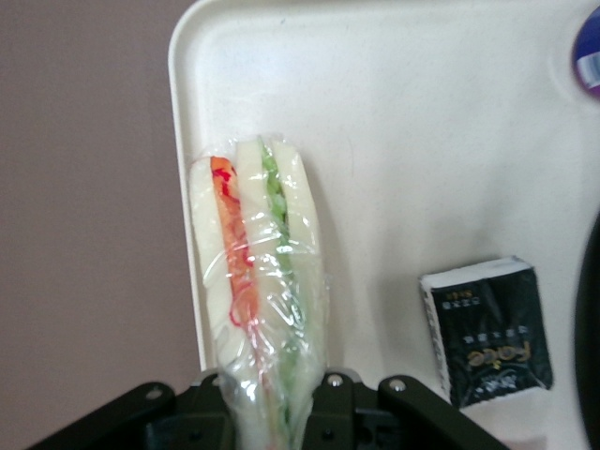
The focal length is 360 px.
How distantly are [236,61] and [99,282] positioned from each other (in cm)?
15.5

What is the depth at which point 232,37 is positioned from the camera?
18.8 cm

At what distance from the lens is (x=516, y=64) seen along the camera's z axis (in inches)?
7.19

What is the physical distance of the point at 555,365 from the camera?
21.2 centimetres

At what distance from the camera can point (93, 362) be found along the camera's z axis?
0.232 m

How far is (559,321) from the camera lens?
0.678 feet

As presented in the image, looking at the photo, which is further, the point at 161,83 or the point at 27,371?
the point at 27,371

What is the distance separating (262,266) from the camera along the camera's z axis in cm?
13.4

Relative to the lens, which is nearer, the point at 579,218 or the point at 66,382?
the point at 579,218

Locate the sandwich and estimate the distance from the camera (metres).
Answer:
(258, 280), 0.131 metres

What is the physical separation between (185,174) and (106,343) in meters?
0.124

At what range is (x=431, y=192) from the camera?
0.197 meters

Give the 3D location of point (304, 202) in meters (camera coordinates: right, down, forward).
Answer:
(0.000, -0.010, 0.156)

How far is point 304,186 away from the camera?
0.160 m

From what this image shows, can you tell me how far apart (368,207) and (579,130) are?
0.116 meters

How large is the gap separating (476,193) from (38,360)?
290 millimetres

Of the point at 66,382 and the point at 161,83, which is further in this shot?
the point at 66,382

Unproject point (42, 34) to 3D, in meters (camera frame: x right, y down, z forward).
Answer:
(-0.142, -0.104, 0.195)
